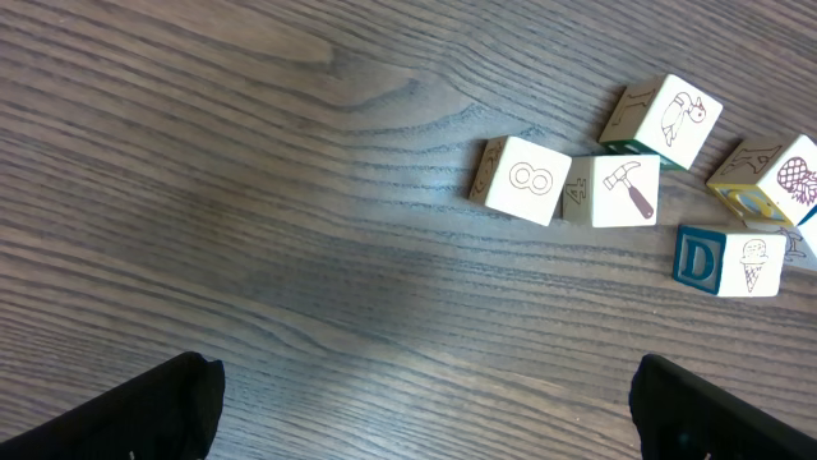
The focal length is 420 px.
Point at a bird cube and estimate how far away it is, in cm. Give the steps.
Pixel: (665, 114)
Edge pixels: (621, 100), (701, 145)
Size in the image = √((701 − 621)² + (145 − 100)²) = 92 px
Real size ≈ 3.9 cm
Depth = focal length × real size ÷ size in the image = 420 × 3.9 ÷ 92 = 17.8 cm
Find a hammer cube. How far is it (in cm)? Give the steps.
Pixel: (610, 187)
Edge pixels: (611, 156), (611, 226)
Size in the image = 226 − 156 = 70 px
Real size ≈ 2.9 cm
Depth = focal length × real size ÷ size in the image = 420 × 2.9 ÷ 70 = 17.4 cm
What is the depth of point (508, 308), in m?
0.208
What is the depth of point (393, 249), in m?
0.197
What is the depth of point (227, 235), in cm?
18.7
